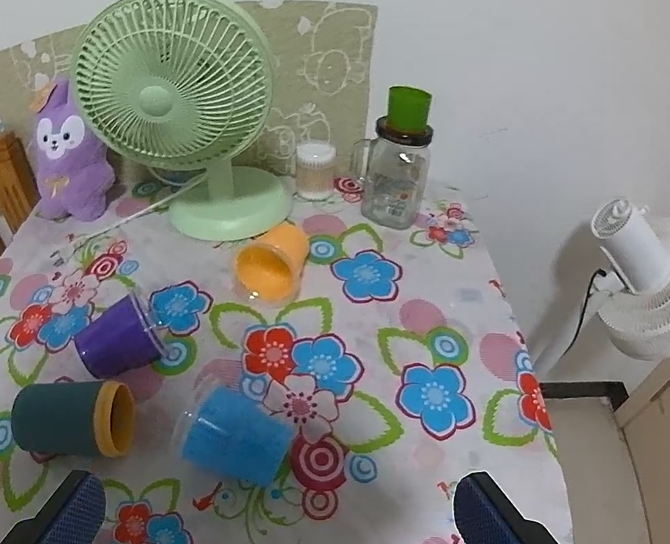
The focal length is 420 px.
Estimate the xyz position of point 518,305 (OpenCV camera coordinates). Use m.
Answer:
(0.423, 0.060, 0.910)

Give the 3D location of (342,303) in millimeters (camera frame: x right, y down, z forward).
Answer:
(8, 34, 468)

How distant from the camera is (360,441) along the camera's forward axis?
34.6 centimetres

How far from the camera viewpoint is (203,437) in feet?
0.902

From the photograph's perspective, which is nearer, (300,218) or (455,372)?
(455,372)

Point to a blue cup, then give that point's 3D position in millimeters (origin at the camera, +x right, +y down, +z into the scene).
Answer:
[238,433], at (-69, 115, 281)

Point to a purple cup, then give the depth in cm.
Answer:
[118,340], 34.1 cm

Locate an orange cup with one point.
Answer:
(272, 265)

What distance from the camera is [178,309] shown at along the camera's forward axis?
0.441m

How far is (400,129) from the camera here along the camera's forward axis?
49.8 centimetres

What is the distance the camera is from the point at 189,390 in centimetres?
36.7

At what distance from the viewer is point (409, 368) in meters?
0.410

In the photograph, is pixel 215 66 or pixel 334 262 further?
pixel 334 262

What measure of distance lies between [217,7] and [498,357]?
0.445 m

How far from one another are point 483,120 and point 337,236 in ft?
1.057

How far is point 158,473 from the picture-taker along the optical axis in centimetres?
30.3

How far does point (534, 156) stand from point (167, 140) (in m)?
0.585

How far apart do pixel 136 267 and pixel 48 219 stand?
0.778 feet

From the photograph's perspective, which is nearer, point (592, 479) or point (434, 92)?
point (434, 92)

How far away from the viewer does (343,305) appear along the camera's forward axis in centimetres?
46.4
